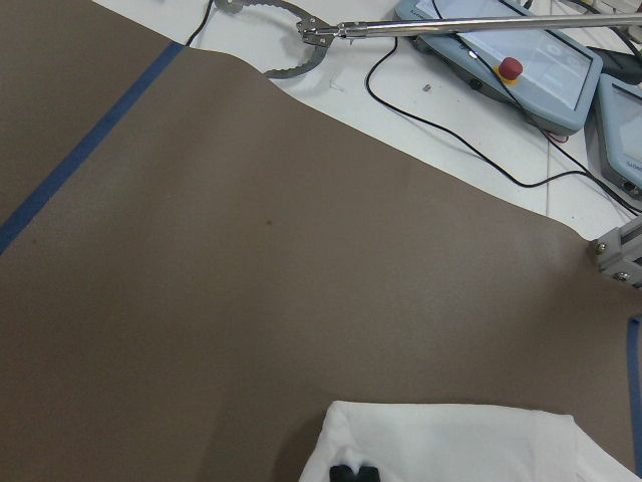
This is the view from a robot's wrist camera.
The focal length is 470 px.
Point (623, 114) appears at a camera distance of 67.7 cm.
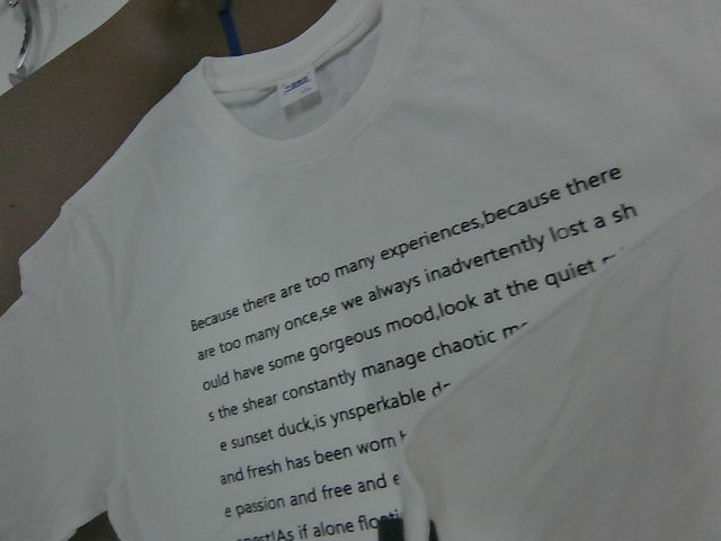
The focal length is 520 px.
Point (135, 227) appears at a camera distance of 43.0 cm.
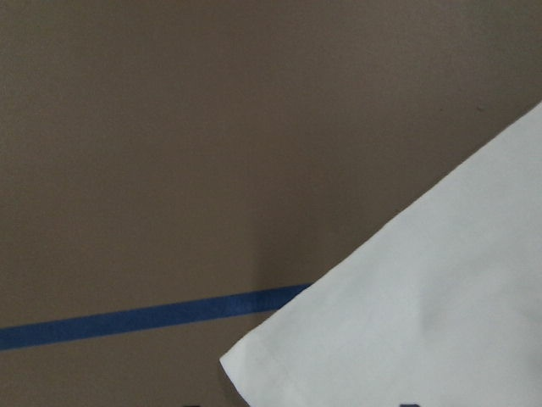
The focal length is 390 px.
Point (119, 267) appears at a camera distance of 18.7 cm.
